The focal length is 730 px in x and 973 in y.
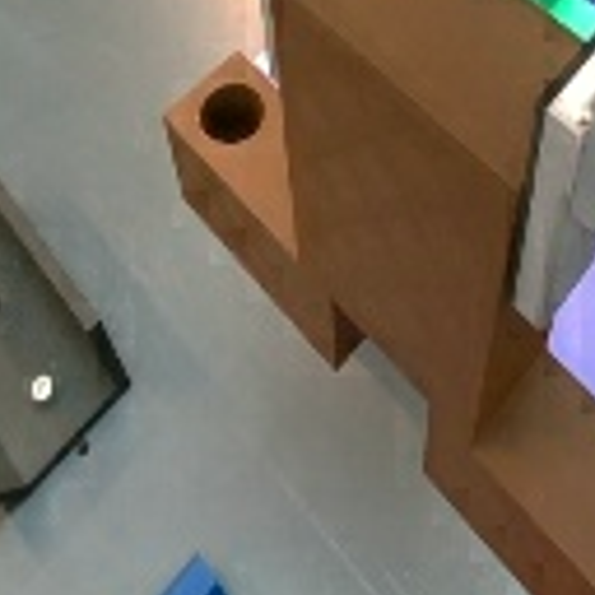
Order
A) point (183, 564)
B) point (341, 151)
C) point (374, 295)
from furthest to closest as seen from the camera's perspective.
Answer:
point (183, 564), point (374, 295), point (341, 151)

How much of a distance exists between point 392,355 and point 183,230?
0.234 metres

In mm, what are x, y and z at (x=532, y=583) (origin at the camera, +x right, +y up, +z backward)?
(60, -55, -178)

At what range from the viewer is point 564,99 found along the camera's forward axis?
0.327 feet

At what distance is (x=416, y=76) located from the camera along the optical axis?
0.124 metres

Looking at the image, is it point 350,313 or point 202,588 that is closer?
point 350,313

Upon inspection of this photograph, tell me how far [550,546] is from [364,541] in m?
0.164

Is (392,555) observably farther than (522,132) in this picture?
Yes

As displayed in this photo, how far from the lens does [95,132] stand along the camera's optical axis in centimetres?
42.7

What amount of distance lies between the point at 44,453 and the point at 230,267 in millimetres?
110

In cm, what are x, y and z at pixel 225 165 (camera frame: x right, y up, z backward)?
(-2.0, 2.9, -21.7)

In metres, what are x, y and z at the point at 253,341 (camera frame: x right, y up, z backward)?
(-0.021, -0.016, -0.363)

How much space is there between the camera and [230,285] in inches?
14.85

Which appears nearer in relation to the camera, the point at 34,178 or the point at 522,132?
the point at 522,132

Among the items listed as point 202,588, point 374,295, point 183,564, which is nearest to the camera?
point 374,295

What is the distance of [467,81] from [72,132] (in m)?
0.345

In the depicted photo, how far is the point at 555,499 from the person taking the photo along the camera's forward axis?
163mm

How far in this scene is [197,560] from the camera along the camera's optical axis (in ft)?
0.997

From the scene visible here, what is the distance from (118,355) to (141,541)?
7.3cm

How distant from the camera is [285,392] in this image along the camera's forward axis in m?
0.350

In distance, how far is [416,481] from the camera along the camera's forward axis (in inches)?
12.83

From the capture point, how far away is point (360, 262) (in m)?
0.168

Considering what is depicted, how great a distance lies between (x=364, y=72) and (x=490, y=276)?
0.036 meters
